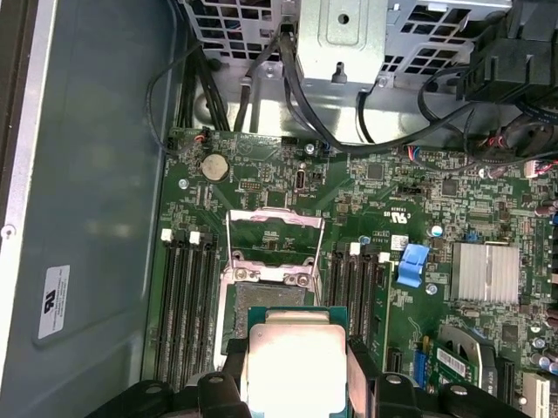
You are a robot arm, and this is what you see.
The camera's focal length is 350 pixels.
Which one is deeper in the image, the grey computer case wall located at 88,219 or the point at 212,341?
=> The point at 212,341
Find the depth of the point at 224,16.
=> 22.7 centimeters
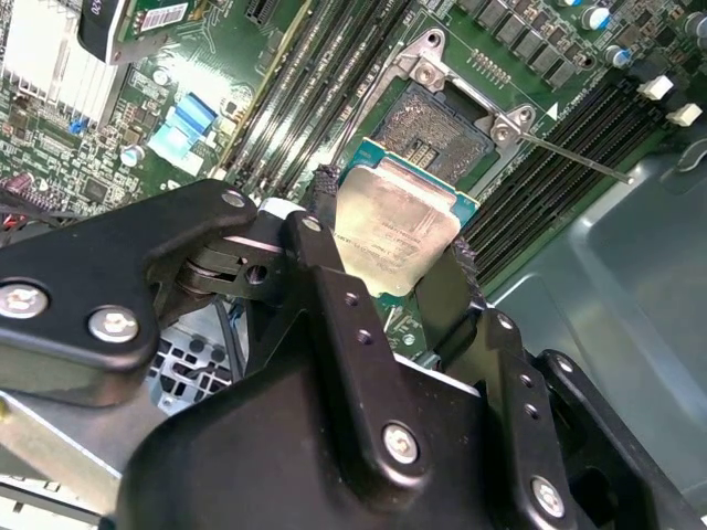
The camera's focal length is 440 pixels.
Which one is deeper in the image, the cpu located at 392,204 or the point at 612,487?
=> The cpu located at 392,204
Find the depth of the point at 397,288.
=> 15.9 centimeters
